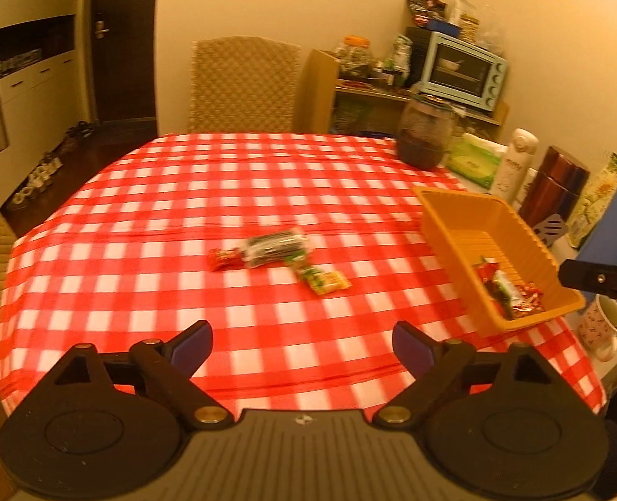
Distance of the surface at <258, 64> from the lens? Give it in cm.
Roughly 107.4 cm.
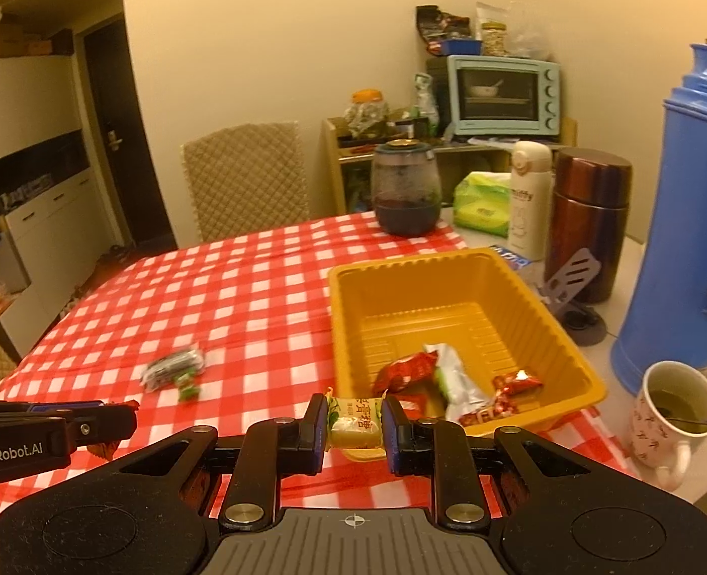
Distance of the surface at <616, 306> from the lens? Give it in cm.
Roughly 43.3 cm.
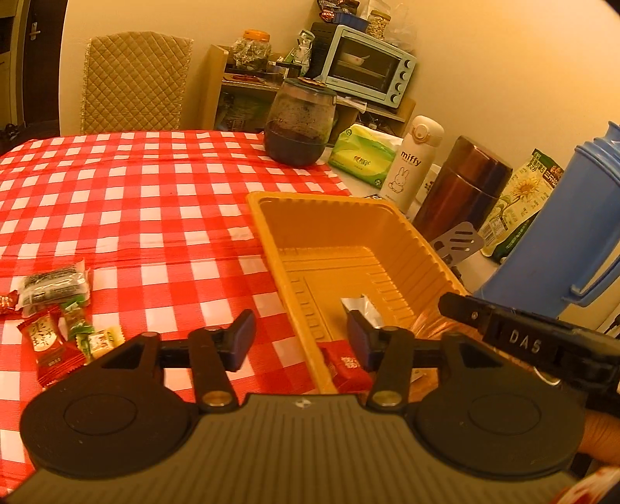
Distance of the surface at <441, 358> from the lens? Give it in cm.
Roughly 8.2 cm.
